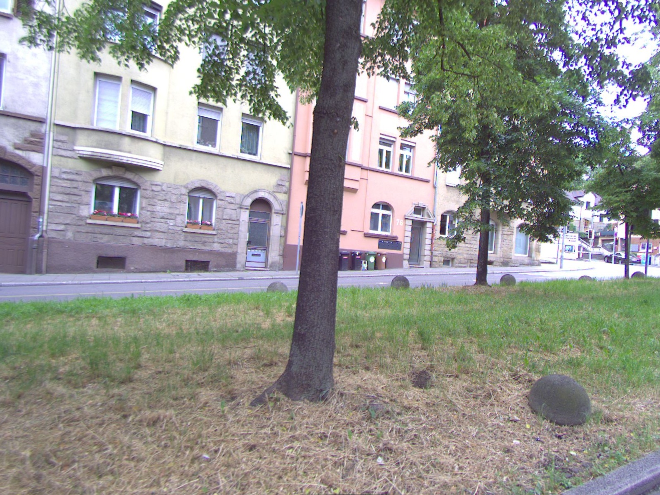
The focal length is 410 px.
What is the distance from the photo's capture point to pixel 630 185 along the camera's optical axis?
48.0 feet

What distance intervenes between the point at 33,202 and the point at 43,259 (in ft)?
6.27

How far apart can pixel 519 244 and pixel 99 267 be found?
25.1m

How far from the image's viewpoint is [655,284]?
38.1ft

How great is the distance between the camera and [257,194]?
18373mm

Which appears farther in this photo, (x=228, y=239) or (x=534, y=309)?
(x=228, y=239)

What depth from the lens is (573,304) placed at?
7.74 metres

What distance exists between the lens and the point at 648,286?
11.1m

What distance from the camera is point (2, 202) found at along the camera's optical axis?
14.8 metres

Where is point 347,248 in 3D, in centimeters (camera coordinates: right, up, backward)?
(91, -5, -2033)

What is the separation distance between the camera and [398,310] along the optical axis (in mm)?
6462

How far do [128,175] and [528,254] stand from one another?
24.3 m

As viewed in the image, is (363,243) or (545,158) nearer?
(545,158)

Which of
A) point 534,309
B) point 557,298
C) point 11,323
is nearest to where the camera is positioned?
point 11,323

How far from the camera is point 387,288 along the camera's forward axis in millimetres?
9376

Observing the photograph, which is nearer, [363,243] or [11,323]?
[11,323]

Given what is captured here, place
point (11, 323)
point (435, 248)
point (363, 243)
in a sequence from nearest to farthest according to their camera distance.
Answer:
point (11, 323) < point (363, 243) < point (435, 248)

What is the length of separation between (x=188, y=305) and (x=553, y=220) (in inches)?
370

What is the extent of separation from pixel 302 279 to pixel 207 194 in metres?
15.7

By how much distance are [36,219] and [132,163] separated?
3.66 meters

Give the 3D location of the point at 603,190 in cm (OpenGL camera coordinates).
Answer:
(1048, 209, -1503)

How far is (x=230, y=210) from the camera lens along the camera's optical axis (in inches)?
703

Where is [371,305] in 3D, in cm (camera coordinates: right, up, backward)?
(77, -102, -748)
